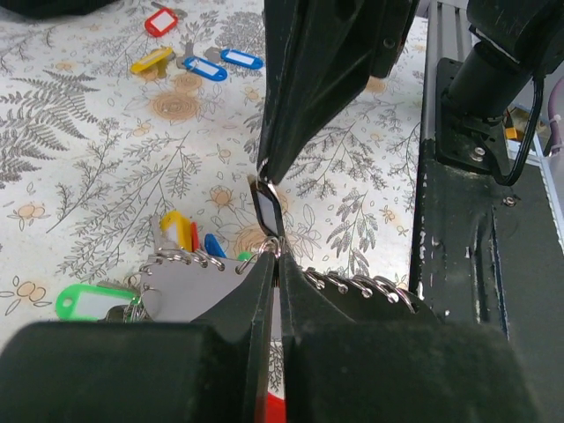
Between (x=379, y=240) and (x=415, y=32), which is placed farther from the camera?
(x=415, y=32)

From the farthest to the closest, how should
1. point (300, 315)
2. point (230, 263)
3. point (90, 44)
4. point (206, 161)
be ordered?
point (90, 44)
point (206, 161)
point (230, 263)
point (300, 315)

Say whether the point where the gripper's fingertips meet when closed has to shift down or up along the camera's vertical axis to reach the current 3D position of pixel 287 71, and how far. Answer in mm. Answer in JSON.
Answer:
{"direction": "up", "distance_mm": 78}

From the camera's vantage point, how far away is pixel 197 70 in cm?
35.1

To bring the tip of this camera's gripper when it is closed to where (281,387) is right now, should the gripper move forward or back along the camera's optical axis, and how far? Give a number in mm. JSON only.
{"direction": "forward", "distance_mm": 42}

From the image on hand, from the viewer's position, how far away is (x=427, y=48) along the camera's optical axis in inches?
18.43

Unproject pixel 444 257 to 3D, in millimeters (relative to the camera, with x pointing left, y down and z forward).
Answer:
(-122, 32, 260)

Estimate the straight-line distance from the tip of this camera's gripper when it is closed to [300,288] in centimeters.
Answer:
4.9

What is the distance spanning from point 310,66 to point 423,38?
441 mm

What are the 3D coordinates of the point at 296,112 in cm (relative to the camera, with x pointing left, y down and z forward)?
(-0.5, -4.5, 14.7)

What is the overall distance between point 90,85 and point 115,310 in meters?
0.231

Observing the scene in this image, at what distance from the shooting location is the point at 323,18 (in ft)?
0.420

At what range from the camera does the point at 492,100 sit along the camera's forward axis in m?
0.336

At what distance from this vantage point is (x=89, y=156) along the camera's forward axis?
0.268 m

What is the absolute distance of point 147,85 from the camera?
330 millimetres

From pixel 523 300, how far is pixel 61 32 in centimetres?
49.8

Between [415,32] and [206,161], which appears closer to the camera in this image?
[206,161]

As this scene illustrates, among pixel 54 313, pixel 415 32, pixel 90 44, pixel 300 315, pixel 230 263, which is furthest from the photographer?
pixel 415 32

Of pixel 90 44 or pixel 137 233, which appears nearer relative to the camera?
pixel 137 233

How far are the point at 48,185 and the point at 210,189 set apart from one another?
0.115 meters

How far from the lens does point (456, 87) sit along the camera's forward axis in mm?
354

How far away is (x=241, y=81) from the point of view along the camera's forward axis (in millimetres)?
356

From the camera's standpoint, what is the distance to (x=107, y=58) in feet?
1.138

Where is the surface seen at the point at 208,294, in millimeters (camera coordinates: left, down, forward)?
(36, 38, 165)

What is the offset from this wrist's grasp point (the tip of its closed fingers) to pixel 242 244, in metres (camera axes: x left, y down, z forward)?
(0.025, 0.001, 0.093)

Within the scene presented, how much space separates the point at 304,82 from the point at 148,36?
325 millimetres

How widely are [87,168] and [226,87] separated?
0.516ft
